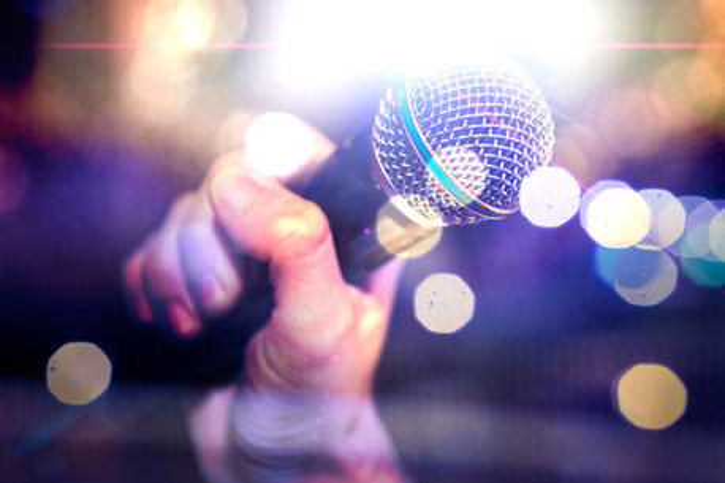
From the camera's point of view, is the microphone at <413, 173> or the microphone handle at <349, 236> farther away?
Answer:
The microphone handle.
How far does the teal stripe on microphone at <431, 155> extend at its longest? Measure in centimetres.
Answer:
4 cm.
